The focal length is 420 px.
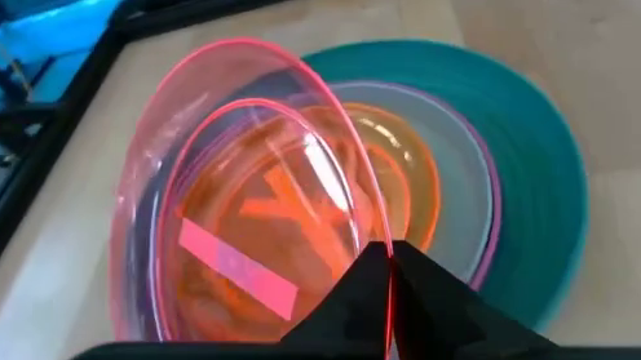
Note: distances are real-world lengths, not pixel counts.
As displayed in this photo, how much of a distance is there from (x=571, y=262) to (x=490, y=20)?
0.24 meters

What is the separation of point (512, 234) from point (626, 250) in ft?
0.19

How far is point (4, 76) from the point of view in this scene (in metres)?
2.40

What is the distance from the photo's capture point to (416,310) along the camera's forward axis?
0.244 ft

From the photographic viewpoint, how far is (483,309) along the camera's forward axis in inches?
2.62

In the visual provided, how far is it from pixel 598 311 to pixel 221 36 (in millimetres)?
409

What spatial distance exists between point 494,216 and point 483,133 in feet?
0.19

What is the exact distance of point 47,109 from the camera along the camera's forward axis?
409mm

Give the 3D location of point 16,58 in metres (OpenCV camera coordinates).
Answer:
(-1.866, -0.746, 2.678)

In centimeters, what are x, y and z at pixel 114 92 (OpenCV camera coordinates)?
(-20.9, -8.9, 43.9)

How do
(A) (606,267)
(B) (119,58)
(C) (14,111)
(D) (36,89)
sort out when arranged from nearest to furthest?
(A) (606,267) → (C) (14,111) → (B) (119,58) → (D) (36,89)

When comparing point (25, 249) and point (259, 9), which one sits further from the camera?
point (259, 9)

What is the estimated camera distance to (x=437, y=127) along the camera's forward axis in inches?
9.41

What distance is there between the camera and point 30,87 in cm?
238.9

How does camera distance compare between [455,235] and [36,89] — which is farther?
[36,89]

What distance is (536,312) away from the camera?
0.16 meters

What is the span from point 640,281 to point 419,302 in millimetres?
171

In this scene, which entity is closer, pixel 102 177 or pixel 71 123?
pixel 102 177

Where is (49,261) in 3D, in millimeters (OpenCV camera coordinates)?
(-195, 59, 312)

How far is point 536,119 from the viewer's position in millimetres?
217

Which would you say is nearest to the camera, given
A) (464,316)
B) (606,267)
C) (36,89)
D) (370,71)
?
(464,316)

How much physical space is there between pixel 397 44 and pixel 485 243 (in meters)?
0.16

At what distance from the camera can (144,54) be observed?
47.1cm
